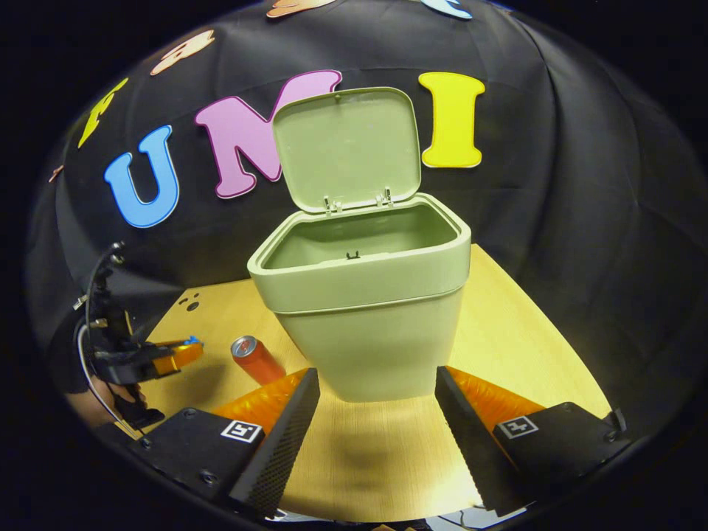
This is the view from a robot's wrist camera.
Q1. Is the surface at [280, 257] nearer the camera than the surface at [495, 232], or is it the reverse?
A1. The nearer one is the surface at [280, 257].

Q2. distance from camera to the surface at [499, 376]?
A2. The depth is 0.288 meters.

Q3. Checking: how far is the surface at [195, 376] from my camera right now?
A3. Maybe 0.410 meters.

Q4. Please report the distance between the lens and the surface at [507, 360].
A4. Looks like 0.311 meters.

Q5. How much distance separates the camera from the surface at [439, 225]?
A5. It's about 0.254 meters away.

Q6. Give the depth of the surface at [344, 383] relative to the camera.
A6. Somewhere near 0.274 meters.

